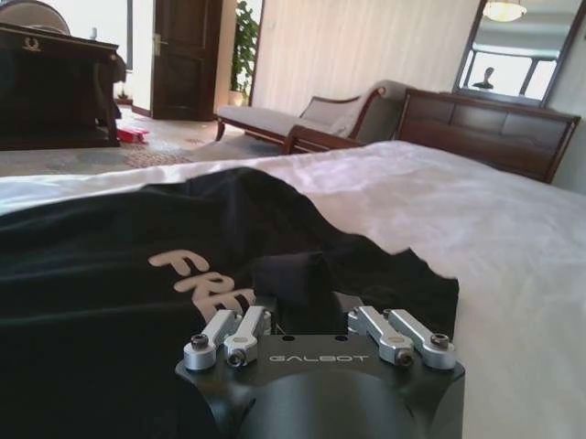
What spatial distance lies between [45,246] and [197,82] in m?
4.963

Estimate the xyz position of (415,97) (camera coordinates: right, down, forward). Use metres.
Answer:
(0.994, -0.982, 2.807)

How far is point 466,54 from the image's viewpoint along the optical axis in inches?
113.86

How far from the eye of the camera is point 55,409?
0.624 feet

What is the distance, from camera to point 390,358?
0.409ft

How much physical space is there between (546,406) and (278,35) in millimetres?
4443

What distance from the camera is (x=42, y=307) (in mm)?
249

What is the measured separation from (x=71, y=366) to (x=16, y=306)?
0.071 m

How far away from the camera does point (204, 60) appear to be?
15.597 feet

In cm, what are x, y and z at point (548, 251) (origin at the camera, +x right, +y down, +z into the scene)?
(40.3, 4.6, 55.2)

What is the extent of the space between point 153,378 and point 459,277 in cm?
35.5

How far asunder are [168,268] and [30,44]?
2916 mm

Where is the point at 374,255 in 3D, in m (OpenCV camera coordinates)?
(0.099, 0.040, 0.419)

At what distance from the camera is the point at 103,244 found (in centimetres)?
32.7

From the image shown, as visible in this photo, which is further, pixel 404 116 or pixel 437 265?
pixel 404 116

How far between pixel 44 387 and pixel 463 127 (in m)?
2.920

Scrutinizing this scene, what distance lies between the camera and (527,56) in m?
2.667

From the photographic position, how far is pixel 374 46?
3.414 metres

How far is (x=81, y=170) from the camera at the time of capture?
2405mm

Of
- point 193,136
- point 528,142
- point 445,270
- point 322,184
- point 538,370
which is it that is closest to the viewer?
point 538,370

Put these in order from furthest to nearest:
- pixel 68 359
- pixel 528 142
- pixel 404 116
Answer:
pixel 404 116 > pixel 528 142 > pixel 68 359

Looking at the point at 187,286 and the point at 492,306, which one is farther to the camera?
the point at 492,306

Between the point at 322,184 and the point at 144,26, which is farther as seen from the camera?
the point at 144,26
